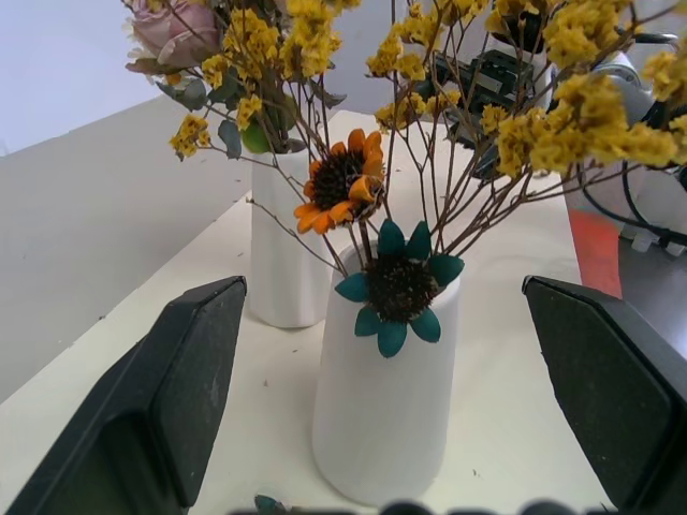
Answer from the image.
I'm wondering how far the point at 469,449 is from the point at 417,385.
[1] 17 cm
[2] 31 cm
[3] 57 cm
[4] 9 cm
4
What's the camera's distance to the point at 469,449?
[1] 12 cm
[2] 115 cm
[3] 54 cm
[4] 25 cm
4
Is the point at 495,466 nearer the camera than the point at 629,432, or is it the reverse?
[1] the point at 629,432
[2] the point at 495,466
1
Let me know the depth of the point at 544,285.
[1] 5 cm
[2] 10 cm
2
